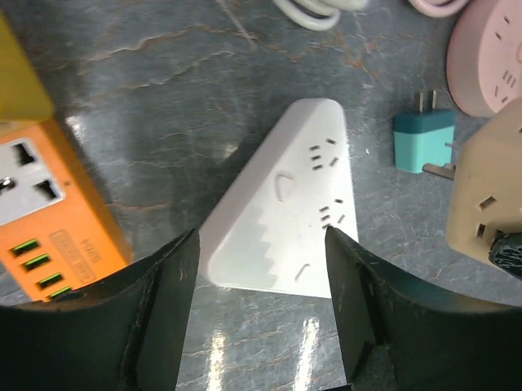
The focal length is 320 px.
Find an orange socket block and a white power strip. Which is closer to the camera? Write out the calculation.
Orange socket block: at (66, 244), depth ≈ 16.5 cm
White power strip: at (262, 235), depth ≈ 18.8 cm
Compare the depths: 16.5 < 18.8
Closer: orange socket block
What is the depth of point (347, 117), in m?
0.241
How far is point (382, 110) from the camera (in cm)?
25.1
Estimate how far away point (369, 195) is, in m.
0.268
